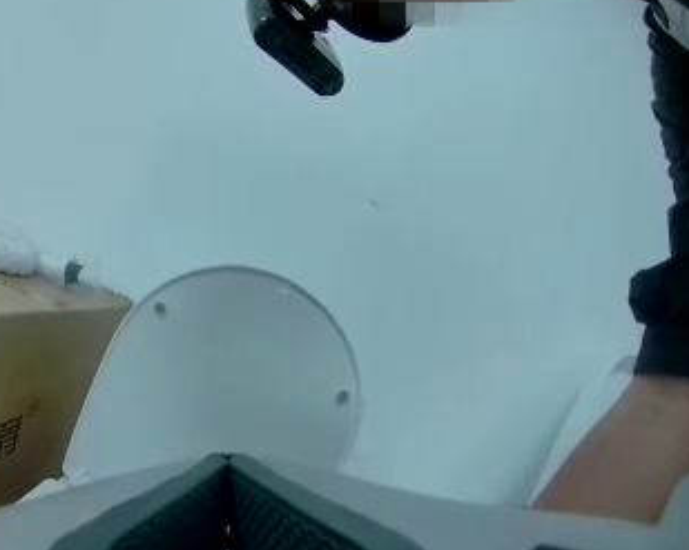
Tell me the distance from the viewpoint to point (415,310). No need to be exact.
666 millimetres

point (88,205) further from lens than point (237,292)
Yes or no?
yes

Out of point (81,464) and point (473,208), which is closer in?
point (81,464)

Need depth of point (12,217) from the camera. No need to be exact.
538 millimetres

